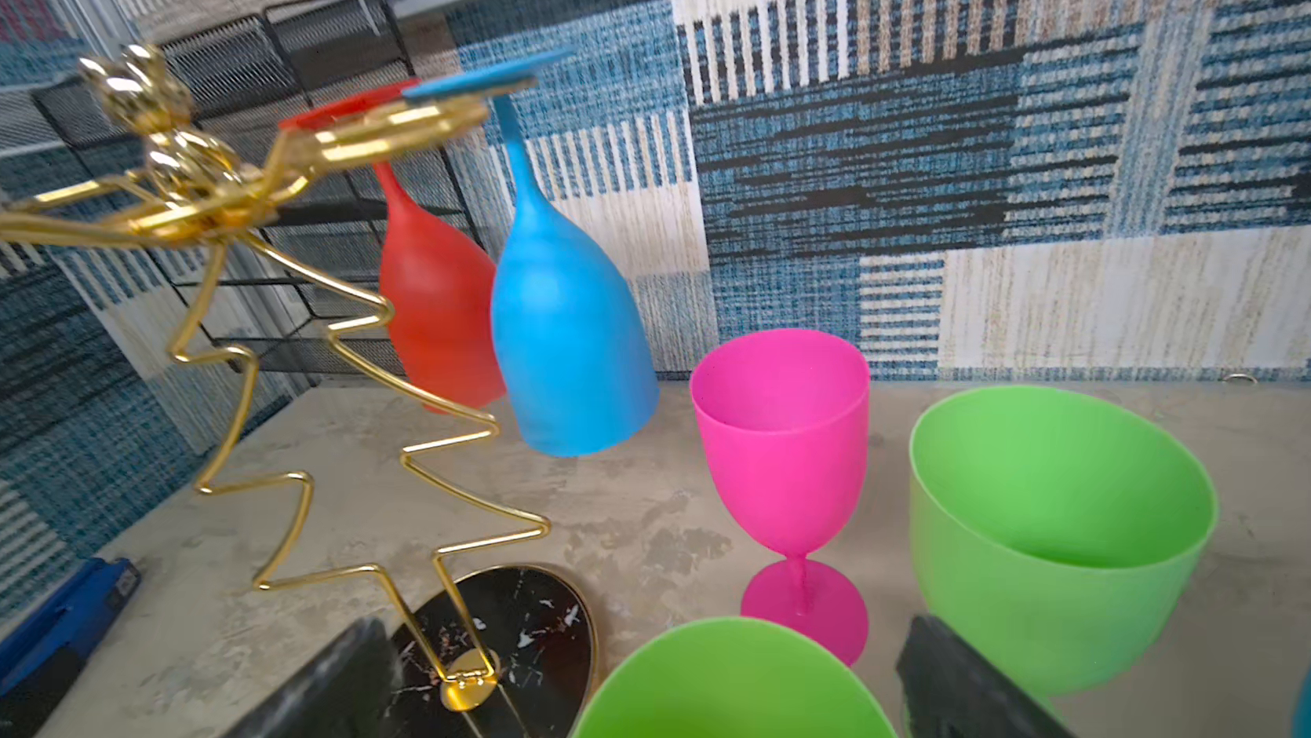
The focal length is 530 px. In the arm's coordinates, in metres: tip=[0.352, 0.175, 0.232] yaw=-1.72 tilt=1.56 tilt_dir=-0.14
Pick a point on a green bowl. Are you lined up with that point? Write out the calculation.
Green bowl: pixel (730, 728)
Where the gripper would land if lowered straight down: below the image
Gap right in the image ≈ 0.010 m
Gap up in the image ≈ 0.034 m
Image right, in the arm's axes = (cos(yaw), sin(yaw)) = (cos(-1.72), sin(-1.72)) = (-0.149, -0.989)
Image up, in the arm's axes = (-sin(yaw), cos(yaw)) = (0.989, -0.149)
Move = gap right × image right + gap up × image up = 0.010 × (-0.149, -0.989) + 0.034 × (0.989, -0.149) = (0.032, -0.015) m
Target = tip + move = (0.352, 0.175) + (0.032, -0.015) = (0.384, 0.160) m
Length of the move = √(0.032² + (-0.015)²) = 0.035 m
Lined up (within 0.02 m)? 0.035 ≥ 0.02, so no
